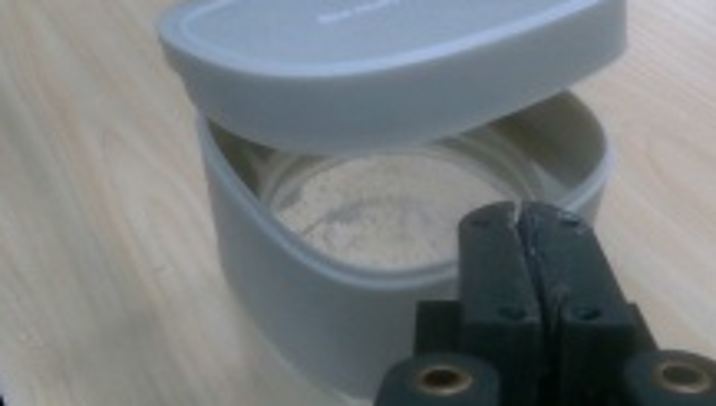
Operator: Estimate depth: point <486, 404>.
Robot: 6.6 centimetres.
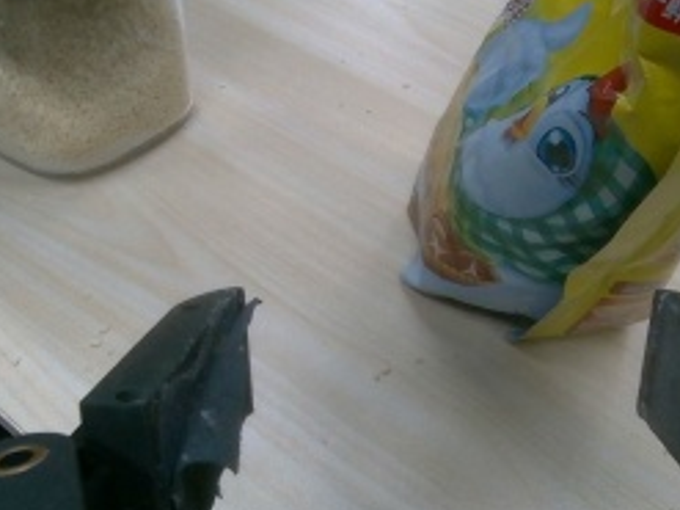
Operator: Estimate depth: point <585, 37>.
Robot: 12.2 centimetres.
